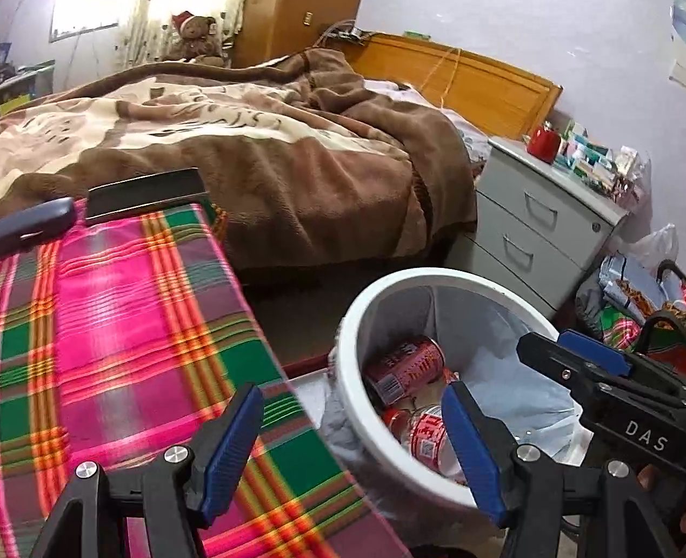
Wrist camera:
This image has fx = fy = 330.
Question: Give me the range from the camera to the plaid cloth at pixel x=105, y=343.
(1) 19.6 centimeters
(2) 56.1 centimeters
(3) 33.2 centimeters
Answer: 1

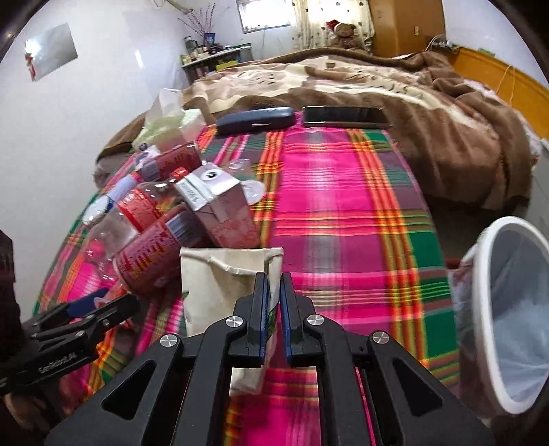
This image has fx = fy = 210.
Question: Give me the range from the camera to the brown blanket at pixel x=377, y=103.
(1) 88.9 centimeters
(2) 44.4 centimeters
(3) 22.1 centimeters
Answer: 2

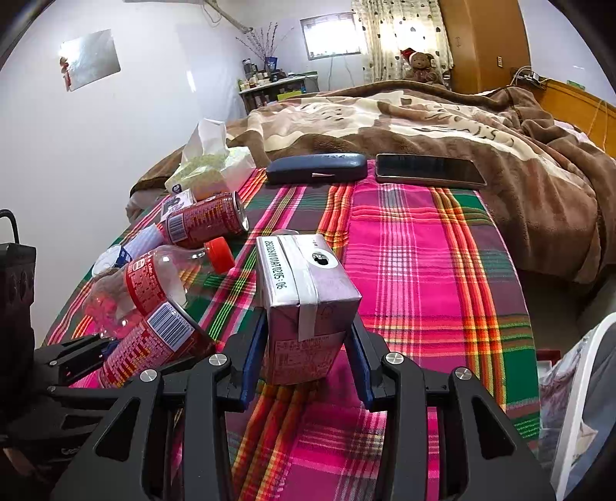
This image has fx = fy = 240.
Question: Give me the range from the camera to the carton at pixel x=303, y=304.
(1) 5.0 centimeters
(2) 8.7 centimeters
(3) 2.9 centimeters
(4) 1.7 centimeters
Answer: 2

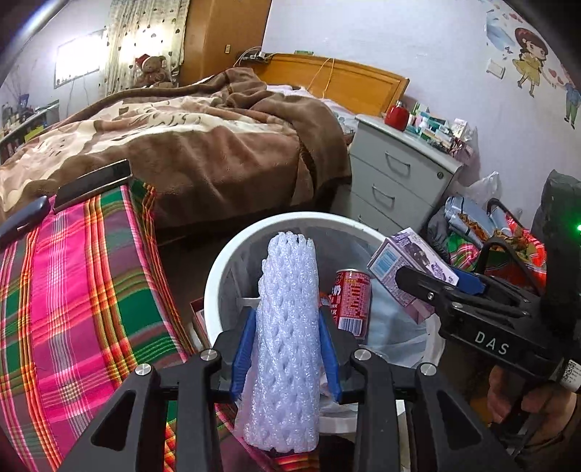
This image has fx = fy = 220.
Question: Give me the range from the camera to the spot at x=353, y=374.
(1) 13.1 centimeters
(2) 7.1 centimeters
Answer: 2

